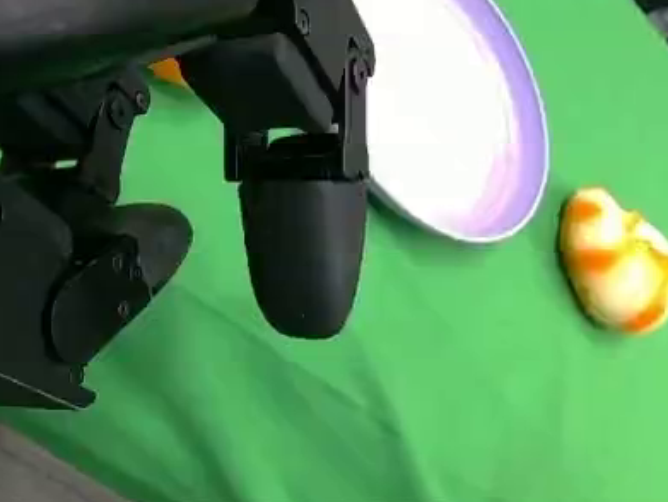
**Which is closer: point (x=209, y=465), the plate located at (x=468, y=113)?**
Point (x=209, y=465).

**What's the as-the-crow-flies distance from point (x=171, y=178) to the plate located at (x=468, y=113)?**
9.1 inches.

**Which is further off, point (x=632, y=105) or point (x=171, y=178)?**
Point (x=632, y=105).

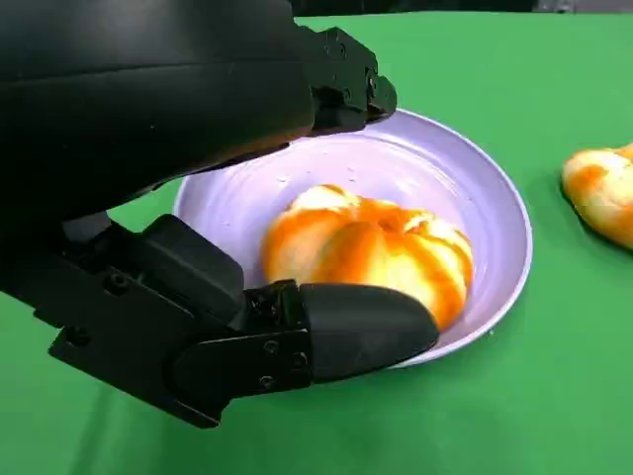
**Which is closer: point (x=594, y=429), point (x=404, y=143)?**
Point (x=594, y=429).

**What's the as-the-crow-flies distance from point (x=417, y=158) to point (x=507, y=278)?**
4.2 inches.

**Which is further off, point (x=507, y=278) or point (x=455, y=439)?**
Point (x=507, y=278).

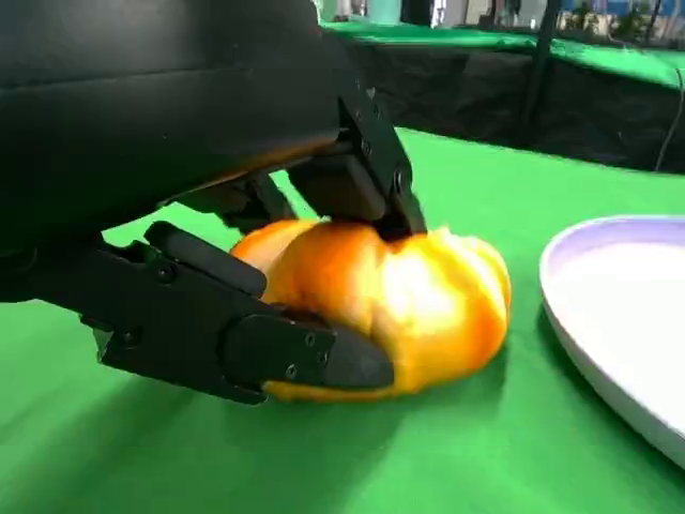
**Which is closer: point (x=458, y=446), the plate located at (x=626, y=311)?**
Point (x=458, y=446).

**What's the as-the-crow-flies distance from point (x=458, y=446) to the plate located at (x=626, y=311)?**
4.9 inches.

**Which is further off, point (x=256, y=424) or point (x=51, y=334)?**
Point (x=51, y=334).

